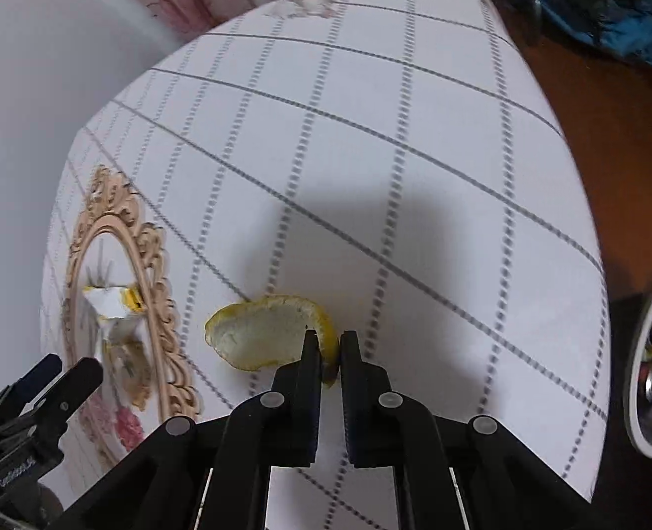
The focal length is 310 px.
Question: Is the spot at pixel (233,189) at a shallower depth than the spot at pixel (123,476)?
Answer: no

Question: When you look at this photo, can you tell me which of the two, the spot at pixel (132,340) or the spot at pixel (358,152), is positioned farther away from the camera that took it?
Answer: The spot at pixel (132,340) is the more distant one.

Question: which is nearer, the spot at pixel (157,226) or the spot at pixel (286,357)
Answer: The spot at pixel (286,357), by the look of it.

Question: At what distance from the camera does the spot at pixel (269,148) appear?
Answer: 0.176m.

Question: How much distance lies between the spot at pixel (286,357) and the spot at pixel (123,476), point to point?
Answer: About 0.098m.

